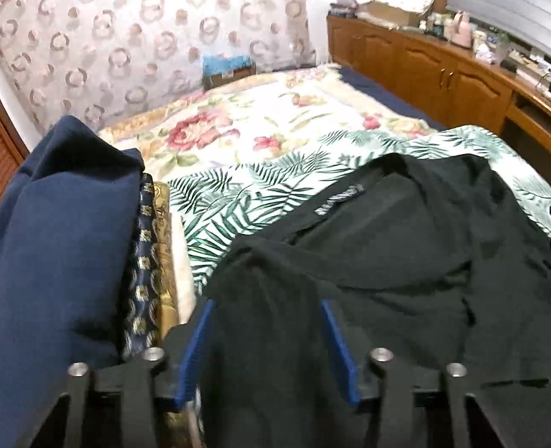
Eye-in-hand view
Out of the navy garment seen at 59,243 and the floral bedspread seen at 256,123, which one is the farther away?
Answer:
floral bedspread
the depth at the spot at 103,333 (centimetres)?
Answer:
9.5
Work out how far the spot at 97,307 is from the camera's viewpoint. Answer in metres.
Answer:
0.096
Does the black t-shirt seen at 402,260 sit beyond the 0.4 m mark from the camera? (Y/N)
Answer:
N
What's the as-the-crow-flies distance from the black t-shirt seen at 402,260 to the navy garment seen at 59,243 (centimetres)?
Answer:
22.8
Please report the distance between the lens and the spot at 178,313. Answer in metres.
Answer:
0.166
